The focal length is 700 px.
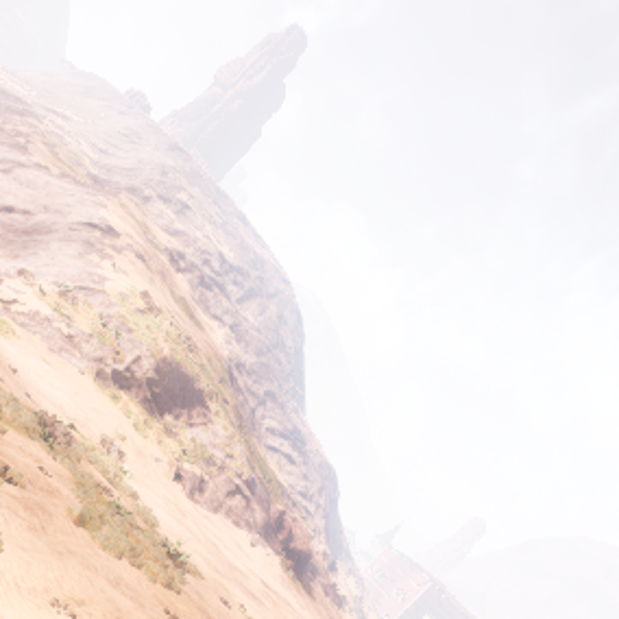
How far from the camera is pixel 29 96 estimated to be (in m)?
72.8

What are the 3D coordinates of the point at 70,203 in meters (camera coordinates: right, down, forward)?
(-17.02, -7.10, 49.76)

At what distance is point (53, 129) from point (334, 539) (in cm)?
5155

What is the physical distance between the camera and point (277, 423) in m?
67.0

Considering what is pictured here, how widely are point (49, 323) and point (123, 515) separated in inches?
588

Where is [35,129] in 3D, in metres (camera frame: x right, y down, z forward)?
(-24.57, -15.40, 63.62)

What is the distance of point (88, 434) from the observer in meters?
24.2

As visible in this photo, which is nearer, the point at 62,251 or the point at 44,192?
the point at 62,251

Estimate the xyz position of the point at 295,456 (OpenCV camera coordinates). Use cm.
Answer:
(-161, 1459, 6684)

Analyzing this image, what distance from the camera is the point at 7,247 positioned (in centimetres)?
4124

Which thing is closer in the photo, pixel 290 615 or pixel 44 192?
pixel 290 615

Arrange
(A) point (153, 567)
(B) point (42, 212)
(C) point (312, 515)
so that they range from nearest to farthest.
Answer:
(A) point (153, 567) < (B) point (42, 212) < (C) point (312, 515)

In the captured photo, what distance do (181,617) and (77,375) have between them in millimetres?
17516

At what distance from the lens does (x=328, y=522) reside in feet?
227

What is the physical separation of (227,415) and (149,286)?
10147 millimetres

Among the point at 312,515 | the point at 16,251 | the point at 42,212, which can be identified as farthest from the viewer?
the point at 312,515

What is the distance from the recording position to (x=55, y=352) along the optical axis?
2935cm

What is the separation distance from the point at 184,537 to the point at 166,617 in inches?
419

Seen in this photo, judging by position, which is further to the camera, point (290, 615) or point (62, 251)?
point (62, 251)

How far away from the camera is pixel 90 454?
2117 centimetres

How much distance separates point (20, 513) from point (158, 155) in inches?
2888

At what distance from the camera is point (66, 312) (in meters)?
31.7

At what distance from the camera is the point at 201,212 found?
3011 inches
